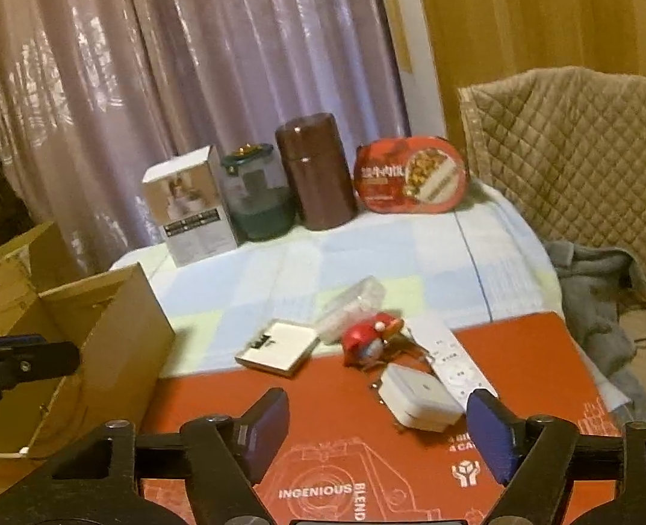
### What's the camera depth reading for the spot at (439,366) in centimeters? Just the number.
43.1

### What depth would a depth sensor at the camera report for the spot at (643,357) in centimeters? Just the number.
70.7

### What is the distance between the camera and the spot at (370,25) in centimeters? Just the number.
143.3

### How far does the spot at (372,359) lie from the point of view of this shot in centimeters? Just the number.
47.3

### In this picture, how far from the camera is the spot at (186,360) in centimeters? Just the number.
58.7

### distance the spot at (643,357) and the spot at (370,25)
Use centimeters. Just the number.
134.3

